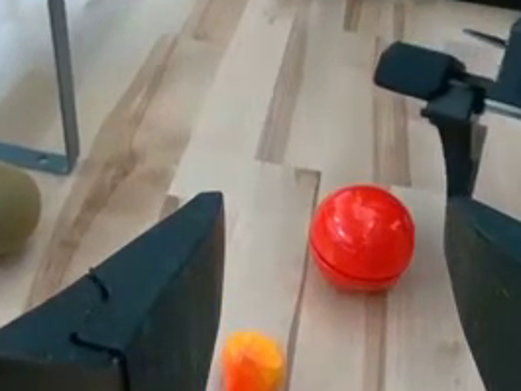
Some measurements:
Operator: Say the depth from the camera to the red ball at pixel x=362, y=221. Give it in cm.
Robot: 31.8 cm
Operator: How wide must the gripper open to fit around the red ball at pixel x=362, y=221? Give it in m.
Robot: 0.051 m
